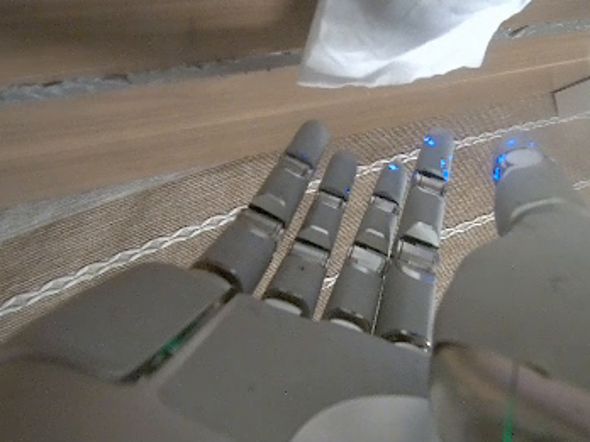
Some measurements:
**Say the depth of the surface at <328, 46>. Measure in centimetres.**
Around 15.2 cm.

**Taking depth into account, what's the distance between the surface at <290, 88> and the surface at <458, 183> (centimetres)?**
Around 33.5 cm.

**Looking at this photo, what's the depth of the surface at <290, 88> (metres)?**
Around 0.242 m.

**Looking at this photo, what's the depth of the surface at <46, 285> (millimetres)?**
Around 420 mm.

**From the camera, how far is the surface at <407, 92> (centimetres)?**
Around 31.6 cm.

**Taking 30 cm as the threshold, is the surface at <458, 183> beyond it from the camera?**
Yes.

